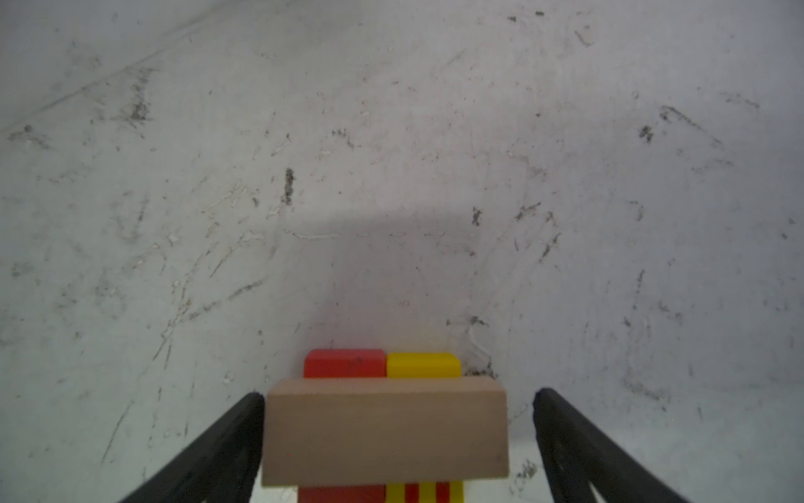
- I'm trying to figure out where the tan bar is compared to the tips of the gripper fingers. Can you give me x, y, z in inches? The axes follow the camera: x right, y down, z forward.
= (-0.1, 0.1, -0.3)
